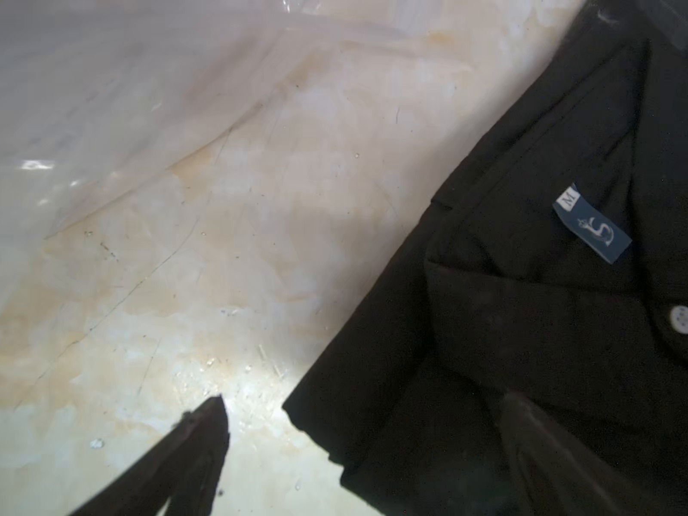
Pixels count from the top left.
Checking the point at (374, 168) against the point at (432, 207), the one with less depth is the point at (432, 207).
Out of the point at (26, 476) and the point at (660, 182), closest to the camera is the point at (660, 182).
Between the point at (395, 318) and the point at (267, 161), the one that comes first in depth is the point at (395, 318).
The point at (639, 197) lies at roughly 13.6cm from the camera.
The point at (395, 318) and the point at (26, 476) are 21.7cm apart.
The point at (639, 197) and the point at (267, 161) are 19.8cm apart.
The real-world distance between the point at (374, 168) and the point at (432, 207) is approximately 4.7cm.
